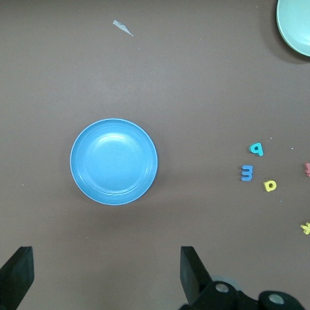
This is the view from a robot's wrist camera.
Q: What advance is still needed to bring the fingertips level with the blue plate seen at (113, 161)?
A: About 41.5 cm.
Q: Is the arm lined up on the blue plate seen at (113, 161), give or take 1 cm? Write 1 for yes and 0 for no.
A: 0
